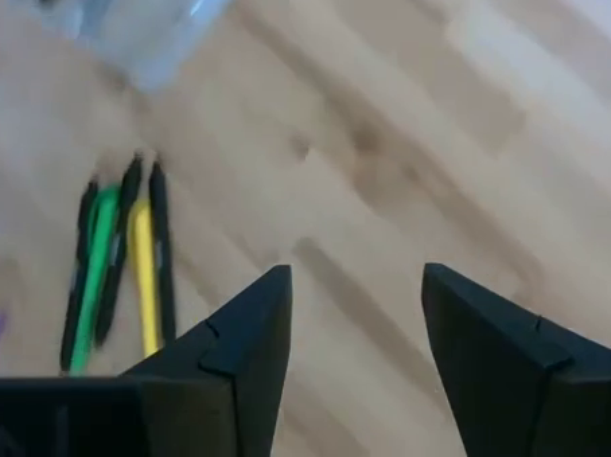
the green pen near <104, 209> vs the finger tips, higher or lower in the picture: higher
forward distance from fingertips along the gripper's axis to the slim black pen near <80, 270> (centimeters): 18.8
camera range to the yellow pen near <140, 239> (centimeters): 31.6
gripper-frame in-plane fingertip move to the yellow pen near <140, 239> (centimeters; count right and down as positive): (-14.4, 7.3)
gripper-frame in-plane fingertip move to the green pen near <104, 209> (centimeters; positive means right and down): (-17.4, 5.4)
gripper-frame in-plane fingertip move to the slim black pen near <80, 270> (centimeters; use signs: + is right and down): (-19.0, 9.5)
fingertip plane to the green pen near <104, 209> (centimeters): 20.8
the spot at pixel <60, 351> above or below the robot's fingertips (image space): below
